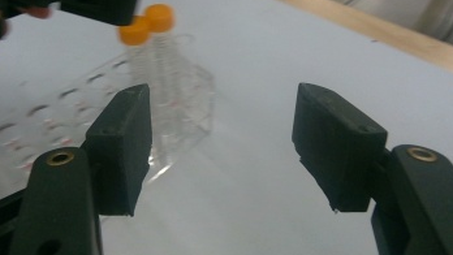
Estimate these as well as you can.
The estimated width of the orange cap at column 159, row 13 is 1.8 centimeters.
